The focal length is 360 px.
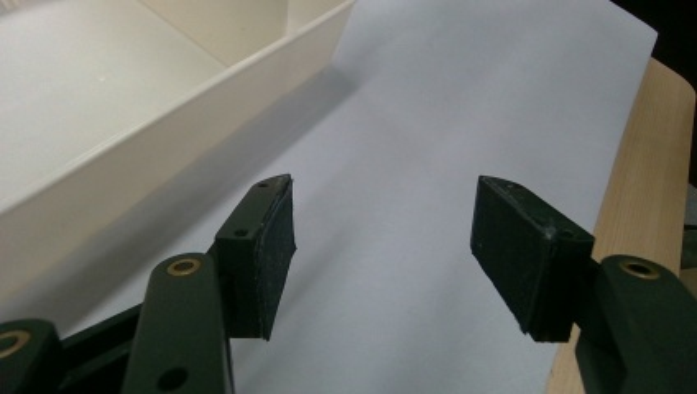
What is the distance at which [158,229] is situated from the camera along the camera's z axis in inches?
5.70

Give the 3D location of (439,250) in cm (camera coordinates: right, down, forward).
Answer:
(4.5, 2.6, 17.6)

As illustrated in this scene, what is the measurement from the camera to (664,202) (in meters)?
0.274

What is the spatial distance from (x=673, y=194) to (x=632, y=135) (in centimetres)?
5.8

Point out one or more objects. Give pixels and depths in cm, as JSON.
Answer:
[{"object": "white sheet", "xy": [395, 247], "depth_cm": 17.0}]

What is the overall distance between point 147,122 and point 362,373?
0.118 meters

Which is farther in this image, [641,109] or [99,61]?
[641,109]

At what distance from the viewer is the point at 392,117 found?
210 millimetres

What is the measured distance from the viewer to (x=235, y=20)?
0.560 feet

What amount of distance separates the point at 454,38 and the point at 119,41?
218 millimetres

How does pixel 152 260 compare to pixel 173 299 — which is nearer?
pixel 173 299

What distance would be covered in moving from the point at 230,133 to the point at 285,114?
1.34 inches

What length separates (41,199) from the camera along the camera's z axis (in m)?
0.092

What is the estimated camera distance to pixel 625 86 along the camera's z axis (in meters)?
0.302

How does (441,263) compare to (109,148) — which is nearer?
(109,148)

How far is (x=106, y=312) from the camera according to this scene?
0.126 metres

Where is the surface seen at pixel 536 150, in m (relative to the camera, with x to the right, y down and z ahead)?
(0.122, -0.031, 0.231)

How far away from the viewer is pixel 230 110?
0.147 metres
